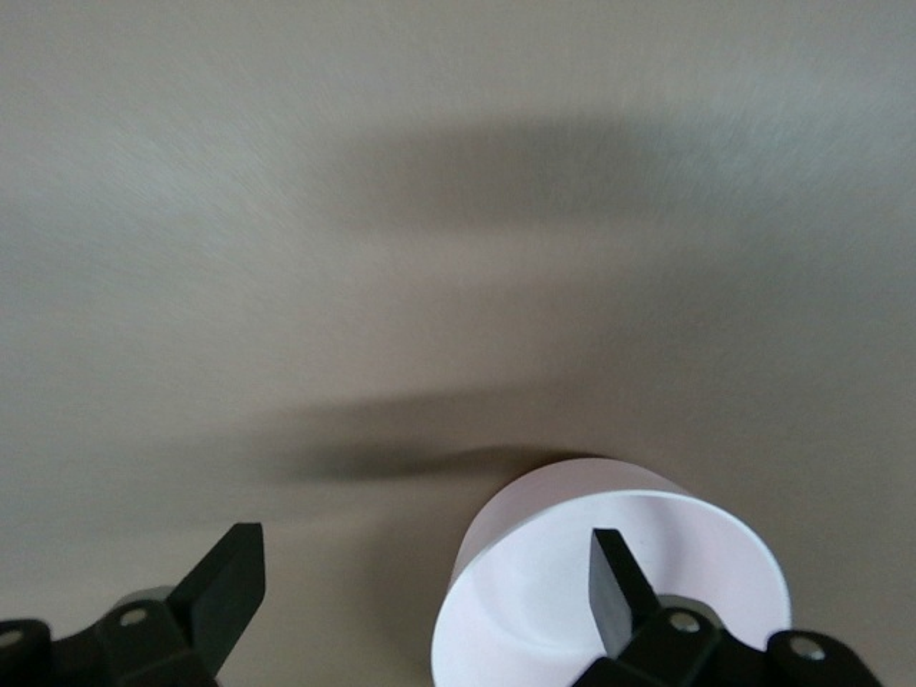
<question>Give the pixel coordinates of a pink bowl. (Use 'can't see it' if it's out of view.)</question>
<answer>column 530, row 608</answer>
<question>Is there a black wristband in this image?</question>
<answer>no</answer>
